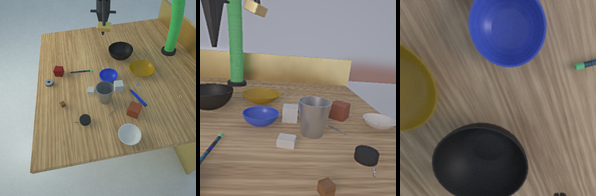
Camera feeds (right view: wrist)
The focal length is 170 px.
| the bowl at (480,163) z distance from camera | 348 mm |
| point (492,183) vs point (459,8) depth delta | 55 mm |
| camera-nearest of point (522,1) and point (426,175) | Point (522,1) |
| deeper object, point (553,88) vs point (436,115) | Point (436,115) |
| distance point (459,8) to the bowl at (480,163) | 269 mm |
